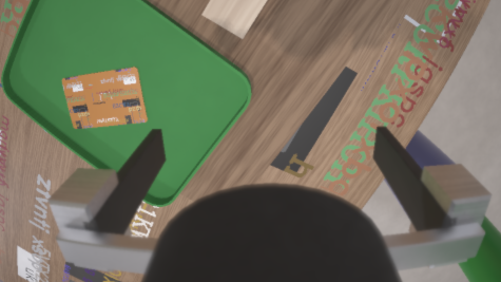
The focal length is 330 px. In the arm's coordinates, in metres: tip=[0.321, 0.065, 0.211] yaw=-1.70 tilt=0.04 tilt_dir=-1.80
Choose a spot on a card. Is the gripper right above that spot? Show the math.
Card: at (104, 98)
Spot straight below the gripper: (262, 72)
Error right in the image: about -0.152 m
Error up in the image: about -0.019 m
Image right, in the arm's axes = (cos(yaw), sin(yaw)) = (cos(-1.70), sin(-1.70)) = (-0.129, -0.992)
Image up, in the arm's axes = (-sin(yaw), cos(yaw)) = (0.992, -0.129)
Move = error right * image right + error up * image up = -0.152 * (-0.129, -0.992) + (-0.019) * (0.992, -0.129) = (0.001, 0.153) m
New position = tip + move = (0.321, 0.065) + (0.001, 0.153) = (0.322, 0.218) m
Distance to move = sqrt(0.001^2 + 0.153^2) = 0.153 m
Lined up (within 0.02 m)? 0.153 >= 0.02, so no
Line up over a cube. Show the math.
Cube: at (234, 5)
Spot straight below the gripper: (262, 72)
Error right in the image: about -0.020 m
Error up in the image: about 0.060 m
Image right, in the arm's axes = (cos(yaw), sin(yaw)) = (cos(-1.70), sin(-1.70)) = (-0.129, -0.992)
Image up, in the arm's axes = (-sin(yaw), cos(yaw)) = (0.992, -0.129)
Move = error right * image right + error up * image up = -0.020 * (-0.129, -0.992) + 0.060 * (0.992, -0.129) = (0.062, 0.012) m
New position = tip + move = (0.321, 0.065) + (0.062, 0.012) = (0.383, 0.077) m
Distance to move = sqrt(0.062^2 + 0.012^2) = 0.063 m
Lined up already (within 0.02 m)? 0.063 >= 0.02, so no
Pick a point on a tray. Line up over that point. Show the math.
Tray: at (117, 36)
Spot straight below the gripper: (262, 72)
Error right in the image: about -0.131 m
Error up in the image: about 0.038 m
Image right, in the arm's axes = (cos(yaw), sin(yaw)) = (cos(-1.70), sin(-1.70)) = (-0.129, -0.992)
Image up, in the arm's axes = (-sin(yaw), cos(yaw)) = (0.992, -0.129)
Move = error right * image right + error up * image up = -0.131 * (-0.129, -0.992) + 0.038 * (0.992, -0.129) = (0.055, 0.125) m
New position = tip + move = (0.321, 0.065) + (0.055, 0.125) = (0.376, 0.190) m
Distance to move = sqrt(0.055^2 + 0.125^2) = 0.137 m
Lined up already (within 0.02 m)? 0.137 >= 0.02, so no
